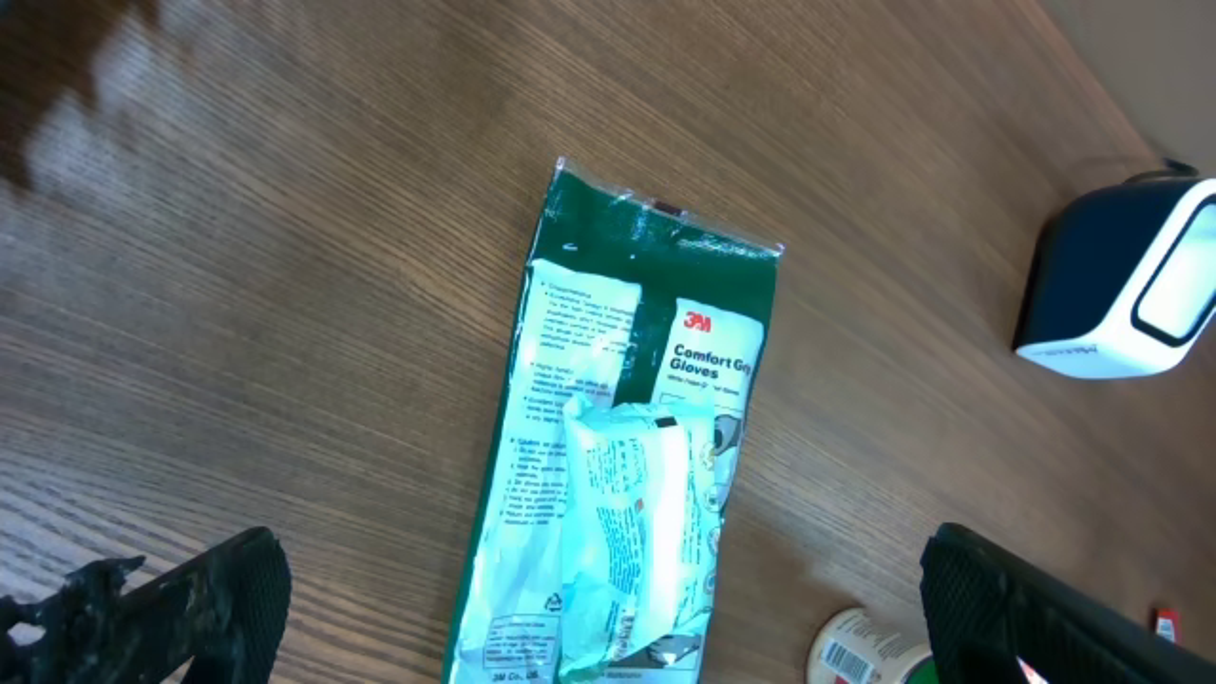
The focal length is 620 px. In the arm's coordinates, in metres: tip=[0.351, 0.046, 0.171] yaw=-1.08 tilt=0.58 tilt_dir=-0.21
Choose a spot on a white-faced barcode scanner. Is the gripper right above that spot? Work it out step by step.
White-faced barcode scanner: pixel (1121, 287)
Going straight down, the gripper lands at: (435, 411)
Offset right in the picture ≈ 0.378 m
Offset up in the picture ≈ 0.063 m
Picture right, in the arm's axes = (cos(yaw), sin(yaw)) = (cos(-1.08), sin(-1.08)) = (0.471, -0.882)
Picture up, in the arm's axes = (-sin(yaw), cos(yaw)) = (0.882, 0.471)
Move = offset right × picture right + offset up × picture up = 0.378 × (0.471, -0.882) + 0.063 × (0.882, 0.471) = (0.234, -0.304) m
New position = tip + move = (0.351, 0.046) + (0.234, -0.304) = (0.585, -0.258) m
Distance to move = √(0.234² + (-0.304)²) = 0.384 m
Lined up (within 0.02 m)? 0.384 ≥ 0.02, so no
